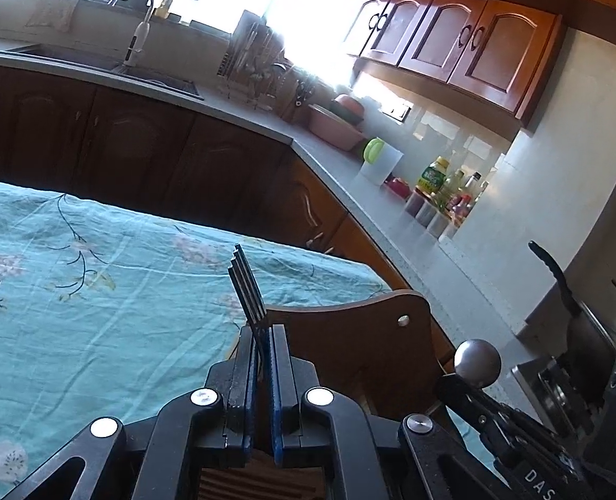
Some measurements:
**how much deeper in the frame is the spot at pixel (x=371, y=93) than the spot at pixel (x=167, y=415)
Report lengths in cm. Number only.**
162.4

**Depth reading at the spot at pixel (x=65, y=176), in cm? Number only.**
87.1

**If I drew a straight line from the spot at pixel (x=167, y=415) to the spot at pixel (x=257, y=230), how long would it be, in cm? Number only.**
115.8

